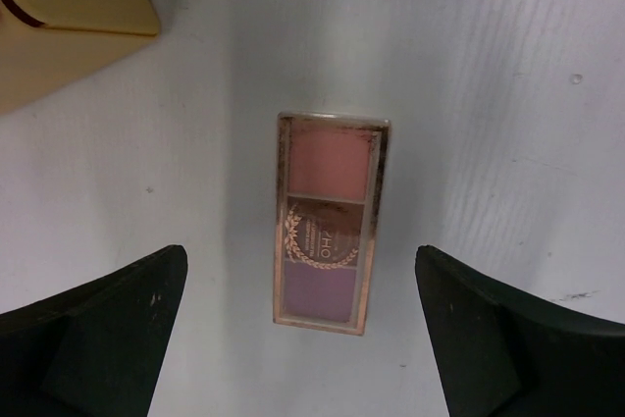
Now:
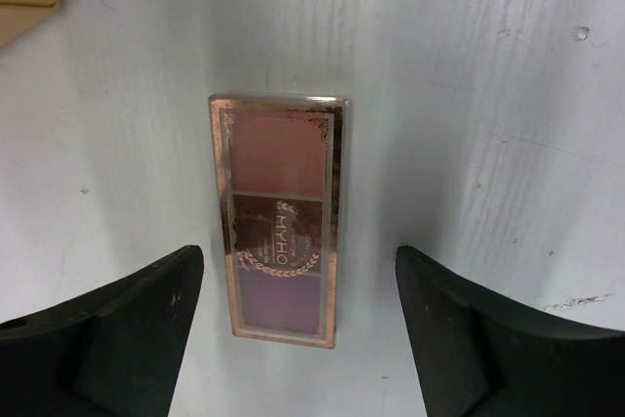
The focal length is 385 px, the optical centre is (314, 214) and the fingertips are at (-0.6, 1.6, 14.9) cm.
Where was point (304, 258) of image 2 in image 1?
[344, 252]
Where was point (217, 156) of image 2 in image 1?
[280, 163]
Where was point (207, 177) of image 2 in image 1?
[267, 180]
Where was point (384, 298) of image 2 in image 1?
[409, 291]
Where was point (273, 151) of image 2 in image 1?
[327, 160]
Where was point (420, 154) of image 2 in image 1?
[447, 168]
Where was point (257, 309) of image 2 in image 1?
[298, 298]
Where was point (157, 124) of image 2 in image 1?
[227, 134]
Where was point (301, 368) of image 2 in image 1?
[331, 353]
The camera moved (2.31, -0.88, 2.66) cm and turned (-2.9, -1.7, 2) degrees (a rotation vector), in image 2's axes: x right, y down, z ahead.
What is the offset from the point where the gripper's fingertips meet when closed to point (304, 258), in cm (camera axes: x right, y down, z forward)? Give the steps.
In image 1: (344, 252)
Lens distortion: small
Without the rotation = (344, 252) rotated by (2.9, 1.7, -2) degrees = (356, 231)
Disparity in x = 356 - 304 = 52 px
Pixels from centre = 356 - 314 = 42 px
Depth = (focal length × move right - pixels from centre × move ahead) / disparity = (385 × 2.31 - 42 × 2.66) / 52 = (889.35 - 111.72) / 52 = 777.63 / 52 = 15.0 cm
Right of the camera = (x - centre x) × depth / focal length = (304 - 314) × 15.0 / 385 = -0.4 cm
Down from the camera = (y - centre y) × depth / focal length = (258 - 214) × 15.0 / 385 = 1.7 cm
From the fingertips = (right, down, depth) - fingertips = (-0.4, 1.7, 15.0) - (-0.6, 1.6, 14.9) = (0.2, 0.1, 0.1) cm
Between the fingers? yes
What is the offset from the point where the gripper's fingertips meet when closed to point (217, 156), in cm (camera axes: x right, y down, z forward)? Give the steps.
In image 1: (280, 163)
Lens distortion: small
Without the rotation = (280, 163) rotated by (2.9, 1.7, -2) degrees = (289, 144)
Disparity in x = 289 - 217 = 72 px
Pixels from centre = 289 - 314 = -25 px
Depth = (focal length × move right - pixels from centre × move ahead) / disparity = (385 × 2.31 - (-25) × 2.66) / 72 = (889.35 - (-66.5)) / 72 = 955.85 / 72 = 13.3 cm
Right of the camera = (x - centre x) × depth / focal length = (217 - 314) × 13.3 / 385 = -3.4 cm
Down from the camera = (y - centre y) × depth / focal length = (156 - 214) × 13.3 / 385 = -2.0 cm
From the fingertips = (right, down, depth) - fingertips = (-3.4, -2.0, 13.3) - (-0.6, 1.6, 14.9) = (-2.8, -3.6, -1.6) cm
Between the fingers? no
